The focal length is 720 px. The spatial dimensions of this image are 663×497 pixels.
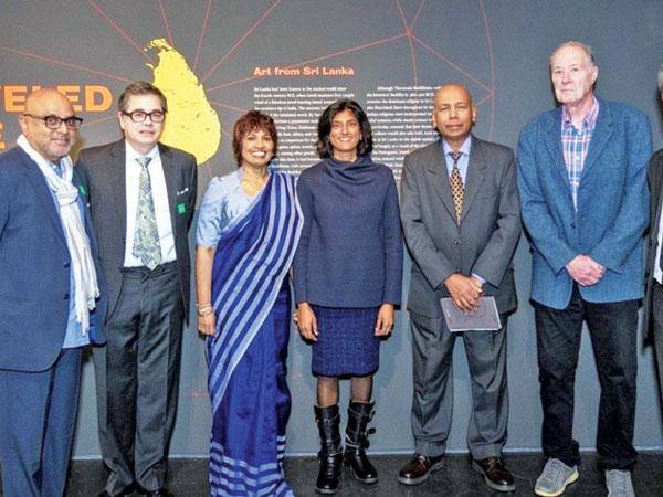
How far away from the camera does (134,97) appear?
3.00m

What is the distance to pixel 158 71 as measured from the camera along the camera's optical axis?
3.65 m

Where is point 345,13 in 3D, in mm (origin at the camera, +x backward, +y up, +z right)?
(-3625, 1181, 71)

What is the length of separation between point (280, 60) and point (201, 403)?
180 cm

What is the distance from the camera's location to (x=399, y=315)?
12.2 ft

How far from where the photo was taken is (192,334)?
374 centimetres

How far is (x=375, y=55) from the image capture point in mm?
3630

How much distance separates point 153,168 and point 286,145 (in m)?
0.78

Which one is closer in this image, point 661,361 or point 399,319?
point 661,361

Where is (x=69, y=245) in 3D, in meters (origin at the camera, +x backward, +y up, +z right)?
(-2.65, 0.01, -0.94)

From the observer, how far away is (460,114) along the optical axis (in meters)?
3.17

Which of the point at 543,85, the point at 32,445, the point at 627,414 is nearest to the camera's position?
the point at 32,445

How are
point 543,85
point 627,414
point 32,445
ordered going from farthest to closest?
point 543,85 → point 627,414 → point 32,445

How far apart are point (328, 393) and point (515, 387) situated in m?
1.05

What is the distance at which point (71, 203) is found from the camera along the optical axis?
2.70 metres

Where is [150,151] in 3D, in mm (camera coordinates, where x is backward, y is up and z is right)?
(-3155, 417, -777)

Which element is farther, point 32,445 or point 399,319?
point 399,319

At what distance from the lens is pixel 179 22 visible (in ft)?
11.9

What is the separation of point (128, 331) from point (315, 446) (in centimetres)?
123

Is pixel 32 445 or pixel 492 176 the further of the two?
pixel 492 176

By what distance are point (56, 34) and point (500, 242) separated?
2400 millimetres

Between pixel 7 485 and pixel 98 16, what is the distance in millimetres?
2243

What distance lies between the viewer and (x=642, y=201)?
299 centimetres
